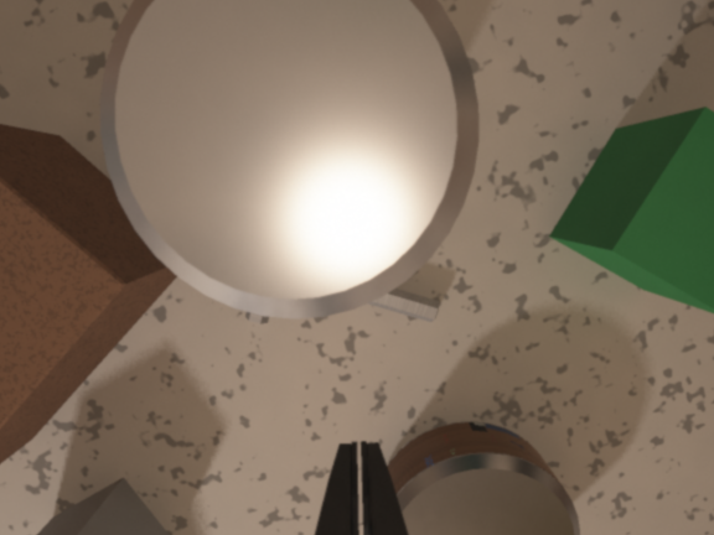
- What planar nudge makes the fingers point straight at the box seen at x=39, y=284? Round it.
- Left: 9 cm, then up: 4 cm.
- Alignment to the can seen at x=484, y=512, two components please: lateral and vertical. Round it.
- Right: 5 cm, then down: 6 cm.
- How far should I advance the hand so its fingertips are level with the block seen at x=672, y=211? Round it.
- Around 5 cm.
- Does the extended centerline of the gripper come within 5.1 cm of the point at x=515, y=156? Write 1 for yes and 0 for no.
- 0
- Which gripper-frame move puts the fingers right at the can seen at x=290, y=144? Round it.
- Left: 1 cm, then up: 7 cm, then back: 4 cm.
